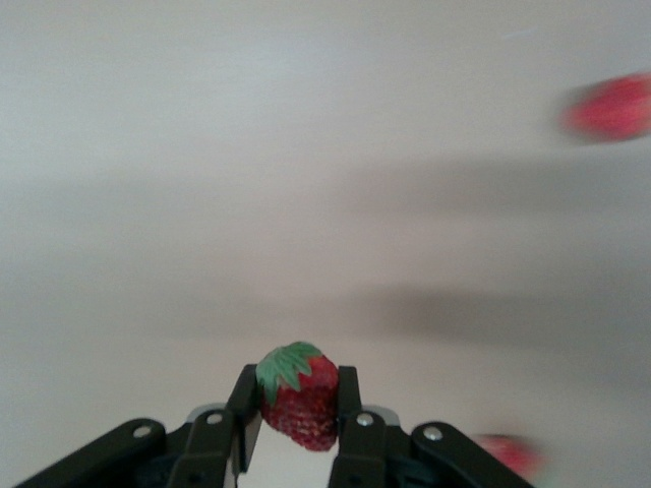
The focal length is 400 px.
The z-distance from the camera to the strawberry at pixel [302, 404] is 13.3 centimeters.
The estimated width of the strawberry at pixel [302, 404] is 2.6 centimeters.
